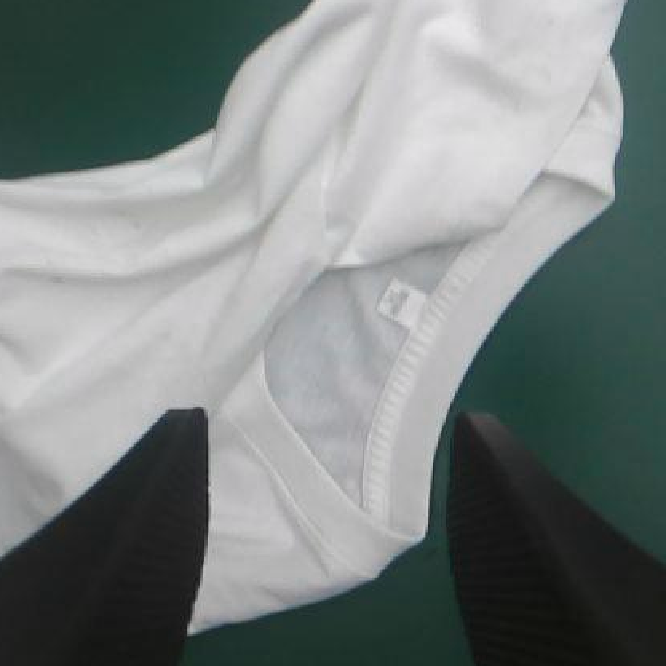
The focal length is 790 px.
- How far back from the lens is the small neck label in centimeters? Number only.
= 30.8
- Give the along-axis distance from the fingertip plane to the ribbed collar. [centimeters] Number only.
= 16.4
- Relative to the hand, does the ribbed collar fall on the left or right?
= right
